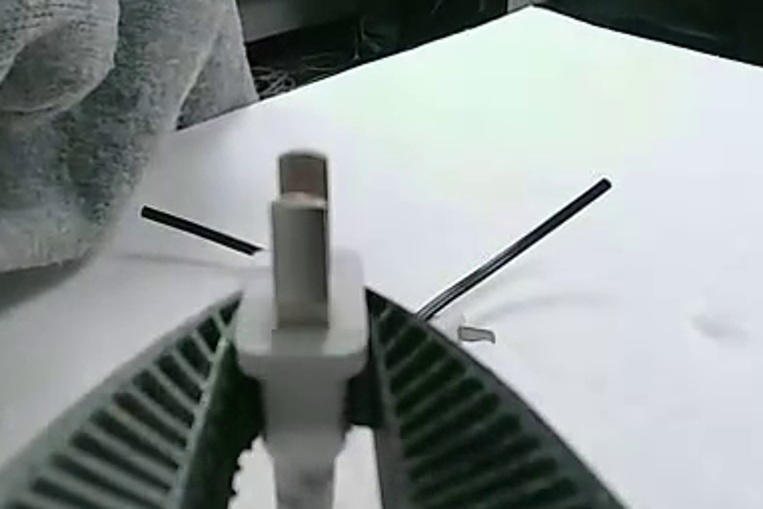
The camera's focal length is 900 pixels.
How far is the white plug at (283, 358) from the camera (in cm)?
11.2
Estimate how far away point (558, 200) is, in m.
0.426
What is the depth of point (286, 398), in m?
0.115
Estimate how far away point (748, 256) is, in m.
0.388
